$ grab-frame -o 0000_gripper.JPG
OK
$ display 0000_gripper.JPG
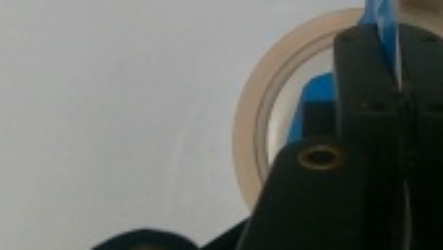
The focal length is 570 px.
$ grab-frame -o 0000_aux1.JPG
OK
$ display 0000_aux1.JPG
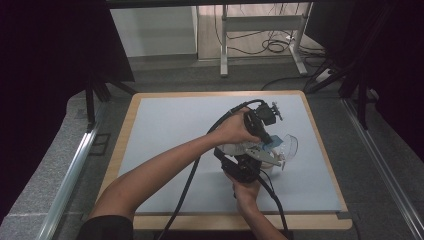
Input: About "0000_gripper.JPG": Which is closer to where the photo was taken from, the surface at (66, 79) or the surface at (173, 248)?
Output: the surface at (173, 248)
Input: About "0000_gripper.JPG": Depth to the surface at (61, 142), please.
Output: about 26.9 centimetres
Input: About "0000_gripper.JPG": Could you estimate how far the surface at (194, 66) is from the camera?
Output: about 26.5 centimetres
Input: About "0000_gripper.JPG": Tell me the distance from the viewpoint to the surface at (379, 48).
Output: about 11.6 centimetres
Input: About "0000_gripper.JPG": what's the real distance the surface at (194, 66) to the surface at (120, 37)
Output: about 3.5 centimetres
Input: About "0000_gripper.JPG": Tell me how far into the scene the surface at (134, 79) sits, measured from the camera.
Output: about 26.7 centimetres
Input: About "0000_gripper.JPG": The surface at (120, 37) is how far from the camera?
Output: about 27.0 centimetres
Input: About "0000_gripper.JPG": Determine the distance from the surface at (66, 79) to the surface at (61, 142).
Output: about 2.8 centimetres
